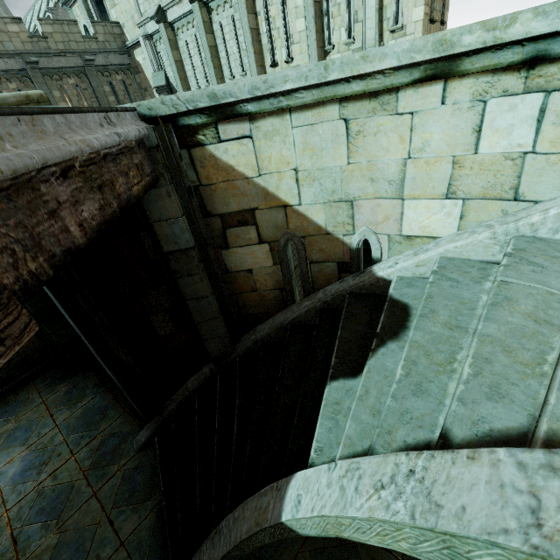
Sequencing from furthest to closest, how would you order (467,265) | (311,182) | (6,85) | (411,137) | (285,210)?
1. (6,85)
2. (285,210)
3. (311,182)
4. (411,137)
5. (467,265)

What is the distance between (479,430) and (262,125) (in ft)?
9.99

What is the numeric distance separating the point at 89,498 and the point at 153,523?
1183 mm

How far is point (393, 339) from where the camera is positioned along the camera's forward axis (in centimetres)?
225

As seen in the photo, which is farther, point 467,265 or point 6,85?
point 6,85

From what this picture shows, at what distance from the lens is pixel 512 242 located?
83.4 inches

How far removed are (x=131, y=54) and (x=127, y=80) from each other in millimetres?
1712

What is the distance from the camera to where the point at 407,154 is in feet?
8.79

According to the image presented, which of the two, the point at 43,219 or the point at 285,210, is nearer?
the point at 43,219

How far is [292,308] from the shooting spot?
12.8 feet

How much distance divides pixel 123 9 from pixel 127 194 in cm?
2510

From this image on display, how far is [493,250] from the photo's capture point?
2330mm

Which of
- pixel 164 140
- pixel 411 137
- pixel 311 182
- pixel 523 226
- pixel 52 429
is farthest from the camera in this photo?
pixel 52 429

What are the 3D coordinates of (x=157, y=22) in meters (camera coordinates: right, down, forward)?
(-7.27, -15.23, 16.55)

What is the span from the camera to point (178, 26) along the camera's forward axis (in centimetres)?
1652

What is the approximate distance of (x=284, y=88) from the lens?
8.55 ft

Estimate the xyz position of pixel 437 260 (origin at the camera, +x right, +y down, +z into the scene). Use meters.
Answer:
(1.45, -0.18, 2.59)

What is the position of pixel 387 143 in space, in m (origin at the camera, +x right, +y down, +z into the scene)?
(1.04, -1.33, 2.71)

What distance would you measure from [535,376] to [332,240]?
2.50m

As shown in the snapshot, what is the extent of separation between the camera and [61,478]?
442 centimetres

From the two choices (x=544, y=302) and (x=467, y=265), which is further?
(x=467, y=265)

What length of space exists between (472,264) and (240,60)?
17.9 metres

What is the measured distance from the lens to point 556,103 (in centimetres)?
200
